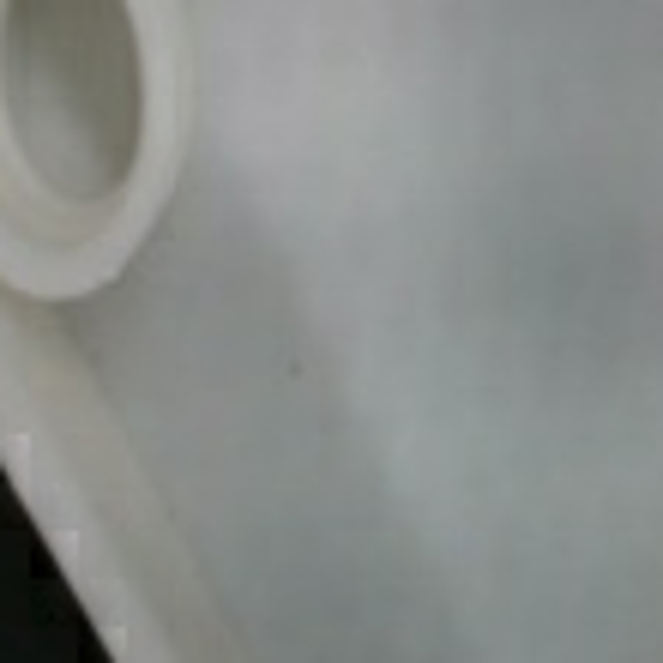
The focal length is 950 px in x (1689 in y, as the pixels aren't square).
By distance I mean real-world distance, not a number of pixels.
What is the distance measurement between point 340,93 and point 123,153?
0.035 m

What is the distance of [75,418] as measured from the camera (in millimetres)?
151

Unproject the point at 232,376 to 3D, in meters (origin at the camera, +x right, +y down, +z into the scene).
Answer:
(-0.017, 0.004, 0.162)

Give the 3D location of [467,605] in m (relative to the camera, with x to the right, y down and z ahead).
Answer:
(0.024, 0.027, 0.166)

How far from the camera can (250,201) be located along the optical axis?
0.523ft

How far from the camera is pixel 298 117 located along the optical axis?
15.8 centimetres

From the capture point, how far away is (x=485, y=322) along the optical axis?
162 mm

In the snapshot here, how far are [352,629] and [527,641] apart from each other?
0.031m

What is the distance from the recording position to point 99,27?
15.6 centimetres

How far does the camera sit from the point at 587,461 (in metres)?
0.164

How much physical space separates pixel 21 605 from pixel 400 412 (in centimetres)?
6.7

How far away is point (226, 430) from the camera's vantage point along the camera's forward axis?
16.3 centimetres

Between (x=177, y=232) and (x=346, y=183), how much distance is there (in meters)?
0.028

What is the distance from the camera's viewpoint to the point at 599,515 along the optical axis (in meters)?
0.165
